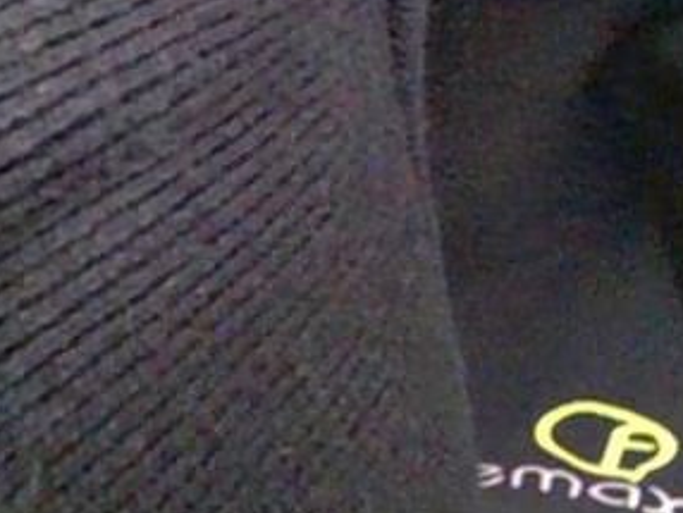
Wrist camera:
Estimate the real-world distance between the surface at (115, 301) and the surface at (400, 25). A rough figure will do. Approximately 3 centimetres
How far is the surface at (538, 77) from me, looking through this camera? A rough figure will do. Approximately 10 centimetres
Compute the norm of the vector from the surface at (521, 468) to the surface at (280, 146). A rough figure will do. Approximately 8 centimetres
